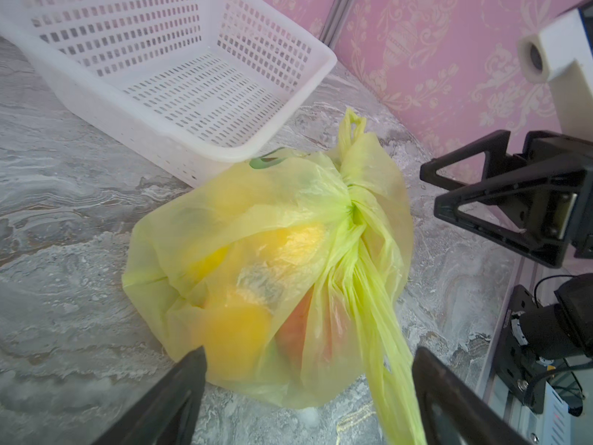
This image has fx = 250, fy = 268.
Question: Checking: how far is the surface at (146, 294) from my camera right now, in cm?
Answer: Close to 20.8 centimeters.

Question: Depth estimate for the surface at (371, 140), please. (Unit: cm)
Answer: It's about 26.7 centimeters away.

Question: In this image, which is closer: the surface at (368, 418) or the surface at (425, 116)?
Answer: It's the surface at (368, 418).

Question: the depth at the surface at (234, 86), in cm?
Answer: 43.8 centimeters.

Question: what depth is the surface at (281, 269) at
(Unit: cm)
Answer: 17.7 centimeters or so.

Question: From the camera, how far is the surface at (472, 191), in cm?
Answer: I'd estimate 16.5 centimeters.

